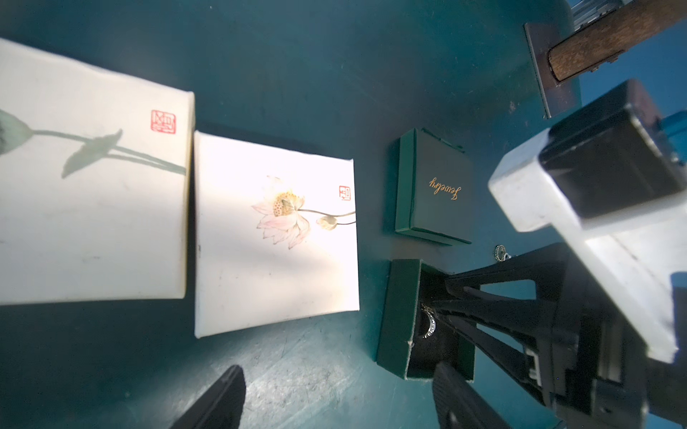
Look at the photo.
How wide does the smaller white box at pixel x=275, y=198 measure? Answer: 84 mm
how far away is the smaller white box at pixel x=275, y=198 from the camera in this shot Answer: 125 mm
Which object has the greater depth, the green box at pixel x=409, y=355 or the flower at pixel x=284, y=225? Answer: The green box
